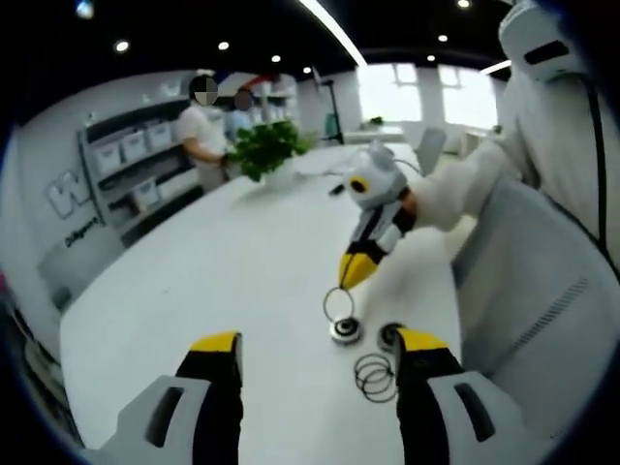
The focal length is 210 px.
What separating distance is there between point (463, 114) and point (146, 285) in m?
5.729

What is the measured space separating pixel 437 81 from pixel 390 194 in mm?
5354

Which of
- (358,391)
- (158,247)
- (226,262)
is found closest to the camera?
(358,391)

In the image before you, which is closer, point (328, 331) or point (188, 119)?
point (328, 331)

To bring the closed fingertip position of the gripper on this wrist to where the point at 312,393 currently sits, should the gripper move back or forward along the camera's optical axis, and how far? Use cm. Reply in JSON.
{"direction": "forward", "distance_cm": 7.6}

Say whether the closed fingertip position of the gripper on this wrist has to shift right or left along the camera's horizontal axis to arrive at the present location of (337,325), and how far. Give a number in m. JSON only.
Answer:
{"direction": "right", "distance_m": 0.027}

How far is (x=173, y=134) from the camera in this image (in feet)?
5.296

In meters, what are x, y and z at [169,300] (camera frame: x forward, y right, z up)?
(0.362, -0.325, -0.142)

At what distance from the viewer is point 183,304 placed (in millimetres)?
348

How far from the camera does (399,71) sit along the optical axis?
3.360 meters

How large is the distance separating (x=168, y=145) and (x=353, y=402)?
7.765 feet

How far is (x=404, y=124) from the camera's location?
4.003 m

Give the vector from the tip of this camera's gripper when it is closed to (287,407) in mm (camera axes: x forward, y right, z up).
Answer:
(62, -35, -139)

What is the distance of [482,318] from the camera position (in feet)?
0.679

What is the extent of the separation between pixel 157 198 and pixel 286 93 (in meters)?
3.349

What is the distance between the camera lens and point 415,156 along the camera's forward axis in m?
1.077

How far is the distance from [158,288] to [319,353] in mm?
439

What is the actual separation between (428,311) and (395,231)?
13.7 cm

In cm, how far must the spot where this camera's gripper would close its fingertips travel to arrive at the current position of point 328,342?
16.0

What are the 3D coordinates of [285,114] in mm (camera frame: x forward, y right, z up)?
(3675, -593, 2517)

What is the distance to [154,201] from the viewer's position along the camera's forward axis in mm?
1753

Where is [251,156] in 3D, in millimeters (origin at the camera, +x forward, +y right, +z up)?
(746, -248, 320)

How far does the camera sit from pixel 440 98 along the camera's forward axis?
10.852 feet

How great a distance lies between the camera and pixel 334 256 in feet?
1.361

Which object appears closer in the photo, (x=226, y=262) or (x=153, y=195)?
(x=226, y=262)

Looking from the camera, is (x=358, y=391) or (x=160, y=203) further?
(x=160, y=203)

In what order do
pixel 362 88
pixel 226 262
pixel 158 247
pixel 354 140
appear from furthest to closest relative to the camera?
1. pixel 362 88
2. pixel 354 140
3. pixel 158 247
4. pixel 226 262
